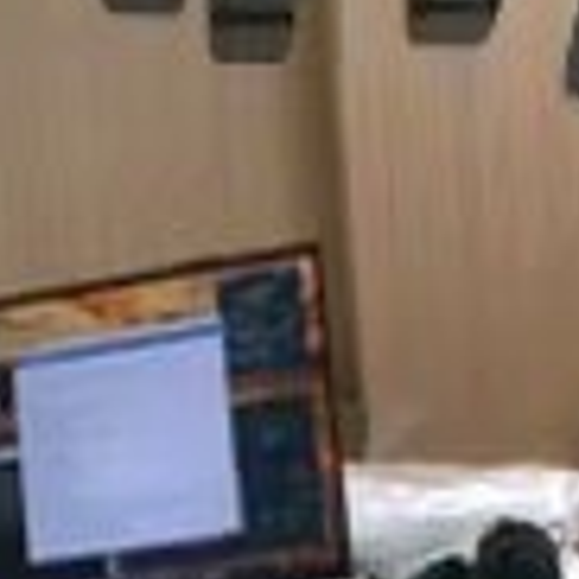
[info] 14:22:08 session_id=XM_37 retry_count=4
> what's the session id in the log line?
the session id is XM_37.
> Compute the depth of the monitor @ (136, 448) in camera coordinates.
1.08 metres
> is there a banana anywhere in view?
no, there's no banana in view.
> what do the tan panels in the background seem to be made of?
they look like they're made of wood or a wood-look laminate.
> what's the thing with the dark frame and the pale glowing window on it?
it's a computer screen that's switched on.
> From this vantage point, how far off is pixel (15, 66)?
2.62 metres
